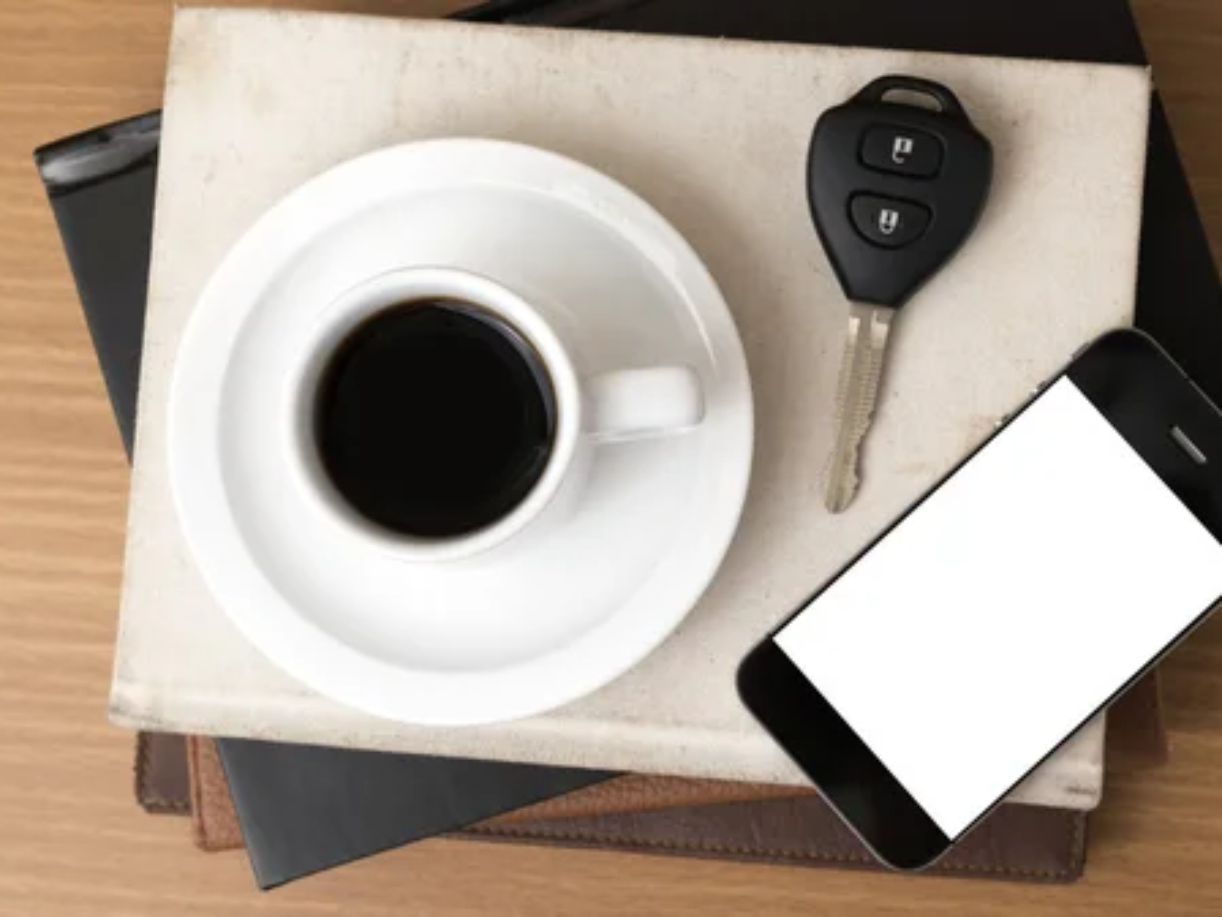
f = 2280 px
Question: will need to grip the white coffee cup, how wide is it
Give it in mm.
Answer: 52 mm

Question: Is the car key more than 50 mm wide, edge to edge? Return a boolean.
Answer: false

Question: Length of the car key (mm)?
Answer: 92 mm

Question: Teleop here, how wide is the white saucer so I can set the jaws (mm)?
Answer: 120 mm

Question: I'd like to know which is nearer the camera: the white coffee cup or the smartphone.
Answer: the white coffee cup

